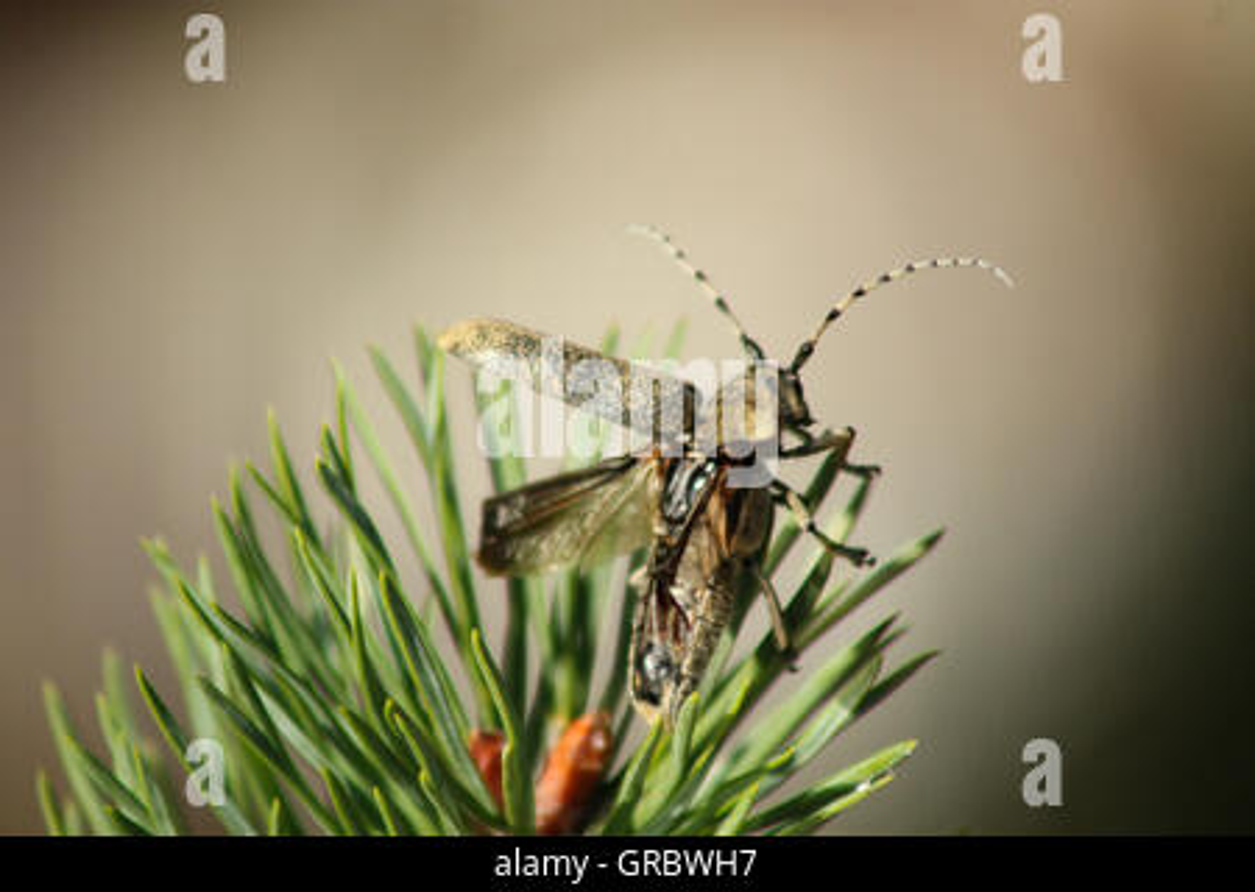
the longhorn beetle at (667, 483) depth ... 0.076 m
